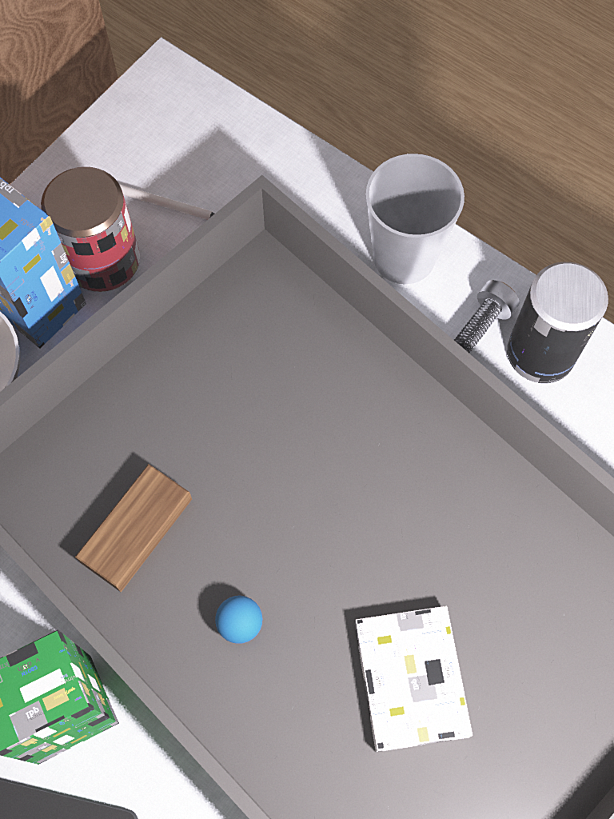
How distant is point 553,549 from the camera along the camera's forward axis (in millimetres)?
930

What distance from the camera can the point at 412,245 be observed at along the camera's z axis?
37.09 inches

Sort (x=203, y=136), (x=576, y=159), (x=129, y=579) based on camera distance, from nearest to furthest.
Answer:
1. (x=129, y=579)
2. (x=203, y=136)
3. (x=576, y=159)

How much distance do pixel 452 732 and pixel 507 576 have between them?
147 mm

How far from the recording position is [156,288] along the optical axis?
0.966 m

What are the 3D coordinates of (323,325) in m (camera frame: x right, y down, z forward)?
(0.016, -0.081, 1.011)

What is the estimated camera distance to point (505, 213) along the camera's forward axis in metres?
1.789

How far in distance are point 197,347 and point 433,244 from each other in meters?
0.243

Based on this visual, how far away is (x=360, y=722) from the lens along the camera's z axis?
2.870 ft

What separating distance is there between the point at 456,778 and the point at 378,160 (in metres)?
1.218

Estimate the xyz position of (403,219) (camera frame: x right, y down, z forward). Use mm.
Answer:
(95, -187, 1034)

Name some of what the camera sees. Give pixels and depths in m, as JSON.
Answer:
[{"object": "can", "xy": [556, 321], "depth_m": 0.881}, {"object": "pen", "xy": [166, 202], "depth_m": 1.055}]

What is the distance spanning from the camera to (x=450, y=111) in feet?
6.125

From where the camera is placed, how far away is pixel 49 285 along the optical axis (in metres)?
0.946

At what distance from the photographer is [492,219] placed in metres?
1.784

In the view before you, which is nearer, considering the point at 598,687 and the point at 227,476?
the point at 598,687

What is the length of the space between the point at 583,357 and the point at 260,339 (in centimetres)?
30.9

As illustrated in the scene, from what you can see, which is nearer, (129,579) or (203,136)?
(129,579)
